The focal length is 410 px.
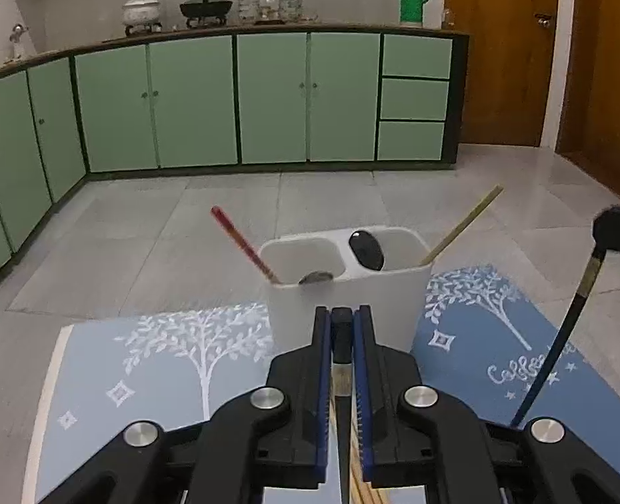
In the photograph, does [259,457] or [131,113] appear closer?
[259,457]

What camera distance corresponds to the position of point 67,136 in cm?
187.0

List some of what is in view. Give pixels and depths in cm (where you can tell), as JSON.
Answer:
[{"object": "black chopstick", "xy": [345, 453]}, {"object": "bamboo chopstick", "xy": [465, 223]}, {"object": "white two-compartment holder", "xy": [341, 303]}, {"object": "red chopstick", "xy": [241, 243]}, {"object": "darker blue cloth", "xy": [481, 359], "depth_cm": 40.1}, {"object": "light blue mat", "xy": [141, 393], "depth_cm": 37.1}]

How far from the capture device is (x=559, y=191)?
198.4 centimetres

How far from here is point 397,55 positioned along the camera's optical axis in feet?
6.080

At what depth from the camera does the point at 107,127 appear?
6.598 ft

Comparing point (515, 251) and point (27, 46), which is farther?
point (27, 46)

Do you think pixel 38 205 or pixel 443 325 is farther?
pixel 38 205

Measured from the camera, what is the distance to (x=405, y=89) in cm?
195.3

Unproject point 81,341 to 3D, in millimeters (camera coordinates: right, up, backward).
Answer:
(-270, -111, -423)

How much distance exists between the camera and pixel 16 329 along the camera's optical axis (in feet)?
3.658

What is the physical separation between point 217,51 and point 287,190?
31.28 inches

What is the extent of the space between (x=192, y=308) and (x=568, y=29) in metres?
2.880

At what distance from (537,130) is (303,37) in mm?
1952

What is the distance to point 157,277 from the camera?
1401 millimetres

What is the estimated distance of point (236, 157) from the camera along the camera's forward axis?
7.032 feet

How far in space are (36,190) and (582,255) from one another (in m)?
2.455

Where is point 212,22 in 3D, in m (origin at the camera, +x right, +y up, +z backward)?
(-0.570, 1.261, -1.976)
